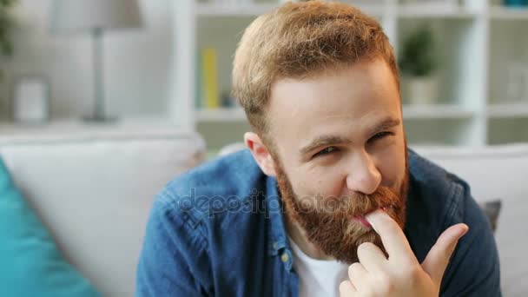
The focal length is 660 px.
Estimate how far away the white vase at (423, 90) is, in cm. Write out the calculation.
Edges: (405, 89), (438, 89)
Real span ≈ 17.2 cm
Span in the image = 438 - 405 = 33 px
Depth = focal length * real span / span in the image = 660 * 17.2 / 33 = 344.0 cm
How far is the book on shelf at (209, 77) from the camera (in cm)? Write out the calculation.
Edges: (208, 47), (210, 108)
Real span ≈ 29.6 cm
Span in the image = sqrt((210 - 208)^2 + (108 - 47)^2) = 61 px
Depth = focal length * real span / span in the image = 660 * 29.6 / 61 = 320.3 cm
